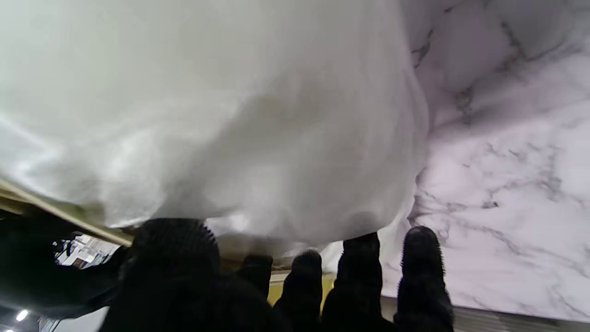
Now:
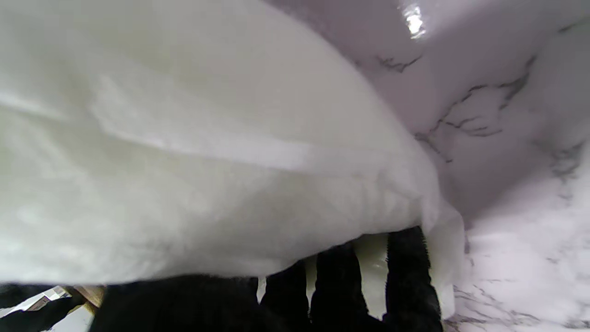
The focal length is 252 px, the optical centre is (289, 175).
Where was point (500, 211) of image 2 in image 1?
[428, 138]
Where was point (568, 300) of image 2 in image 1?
[481, 191]
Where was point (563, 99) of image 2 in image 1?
[455, 59]
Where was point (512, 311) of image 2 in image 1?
[448, 203]
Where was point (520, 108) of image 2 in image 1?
[429, 67]
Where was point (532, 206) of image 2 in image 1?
[448, 132]
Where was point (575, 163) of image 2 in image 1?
[469, 100]
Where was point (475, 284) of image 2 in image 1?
[422, 189]
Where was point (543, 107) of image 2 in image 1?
[444, 65]
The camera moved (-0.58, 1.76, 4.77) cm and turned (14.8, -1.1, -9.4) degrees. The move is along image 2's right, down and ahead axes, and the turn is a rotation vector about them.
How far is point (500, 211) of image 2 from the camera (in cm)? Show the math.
Same point in image 1: (428, 138)
Lens distortion: small
Without the rotation = (428, 138) rotated by (-14.8, 1.1, 9.4) degrees = (434, 227)
Parallax in x = 434 − 500 = -66 px
Pixels from centre = 434 − 289 = 145 px
Depth = (focal length × move right − pixels from centre × move ahead) / parallax = (252 × (-0.58) − 145 × 4.77) / (-66) = (-146.16 − 691.65) / (-66) = -837.81 / (-66) = 12.7 cm
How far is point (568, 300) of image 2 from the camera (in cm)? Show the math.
Same point in image 1: (481, 191)
Lens distortion: too large to triangulate
Depth ≈ 13.5 cm
